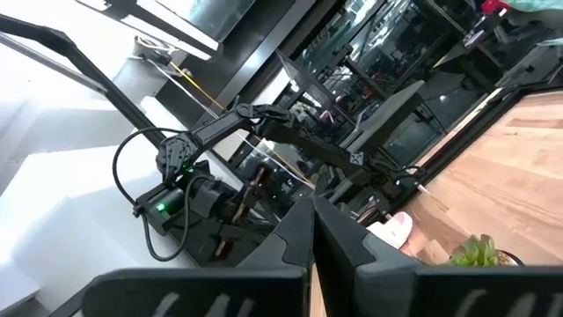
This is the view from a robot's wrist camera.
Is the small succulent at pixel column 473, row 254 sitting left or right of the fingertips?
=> Right
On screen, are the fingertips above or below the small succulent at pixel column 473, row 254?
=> Above
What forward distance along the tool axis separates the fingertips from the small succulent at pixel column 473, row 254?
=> 14.4 centimeters
